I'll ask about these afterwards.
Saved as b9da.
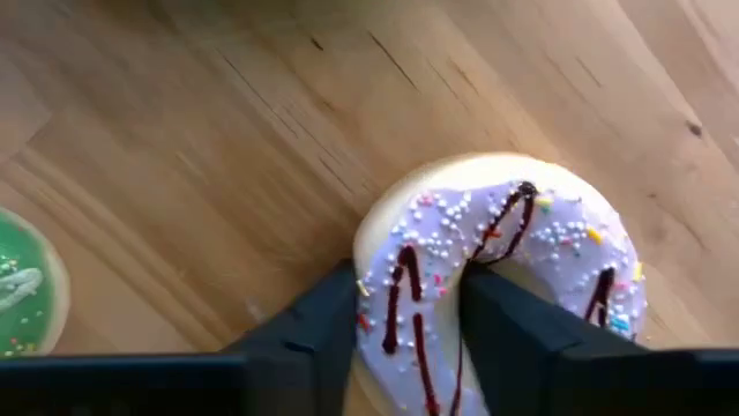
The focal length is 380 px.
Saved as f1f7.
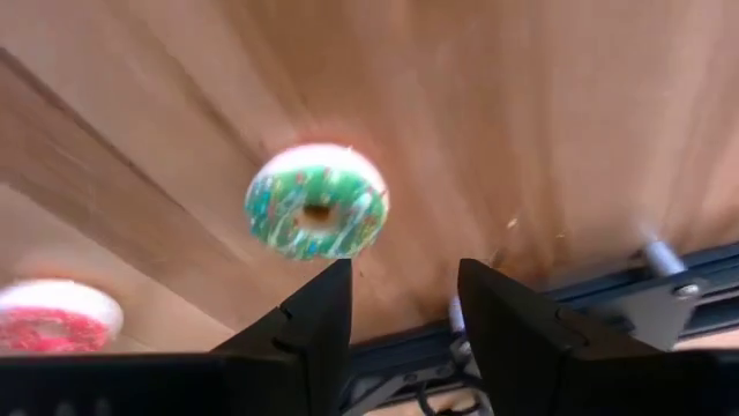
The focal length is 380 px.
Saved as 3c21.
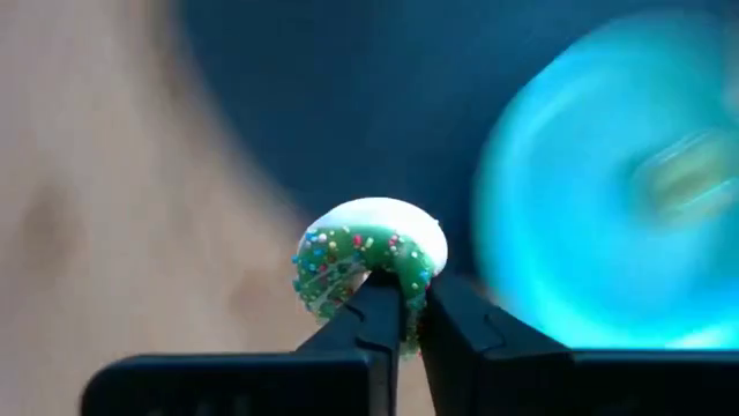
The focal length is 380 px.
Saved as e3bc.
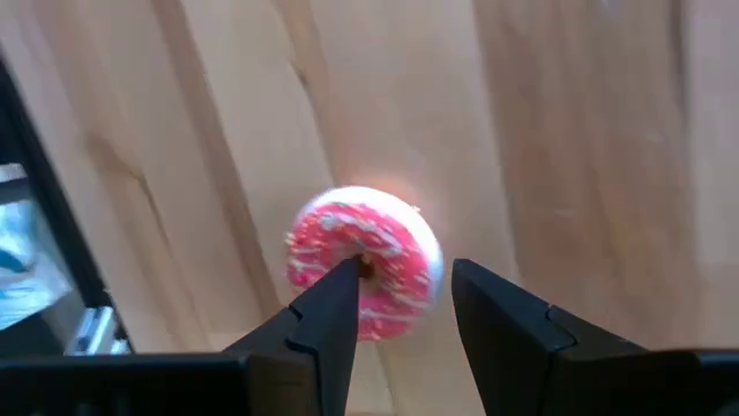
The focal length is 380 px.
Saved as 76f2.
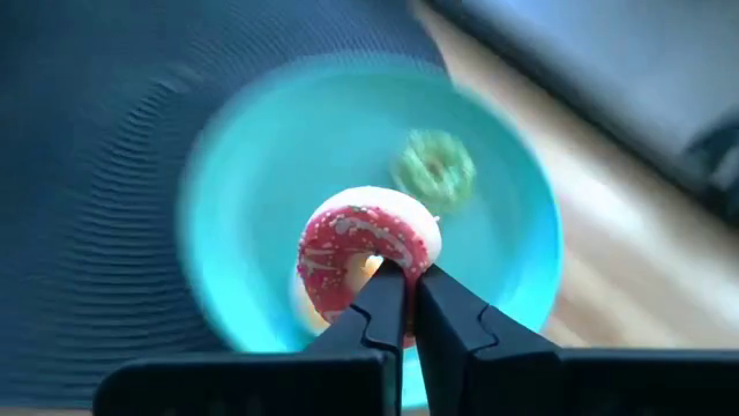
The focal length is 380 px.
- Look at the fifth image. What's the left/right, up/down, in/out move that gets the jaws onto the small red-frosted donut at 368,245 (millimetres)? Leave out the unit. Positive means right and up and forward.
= [-12, 13, -9]
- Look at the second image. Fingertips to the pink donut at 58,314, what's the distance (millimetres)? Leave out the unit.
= 167
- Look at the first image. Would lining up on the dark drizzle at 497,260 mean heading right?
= Yes.
